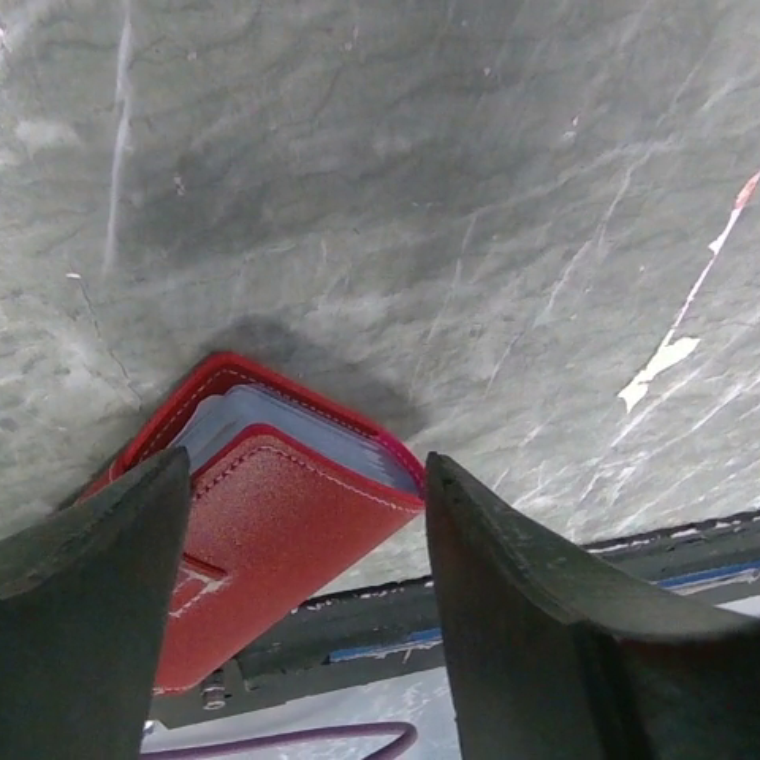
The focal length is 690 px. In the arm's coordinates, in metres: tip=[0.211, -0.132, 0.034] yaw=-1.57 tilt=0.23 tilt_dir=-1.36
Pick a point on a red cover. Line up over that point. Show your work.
Red cover: pixel (290, 518)
Going straight down, the gripper lands at: (304, 464)
Error right in the picture ≈ -0.004 m
Error up in the picture ≈ -0.018 m
Picture right, in the arm's axes = (cos(yaw), sin(yaw)) = (cos(-1.57), sin(-1.57)) = (0.001, -1.000)
Picture up, in the arm's axes = (-sin(yaw), cos(yaw)) = (1.000, 0.001)
Move = error right · picture right + error up · picture up = -0.004 · (0.001, -1.000) + (-0.018) · (1.000, 0.001) = (-0.018, 0.004) m
Goal = tip + move = (0.211, -0.132) + (-0.018, 0.004) = (0.193, -0.128) m
Length of the move = √((-0.018)² + 0.004²) = 0.018 m
Lined up before the move (within 0.02 m)? 0.018 < 0.02, so yes
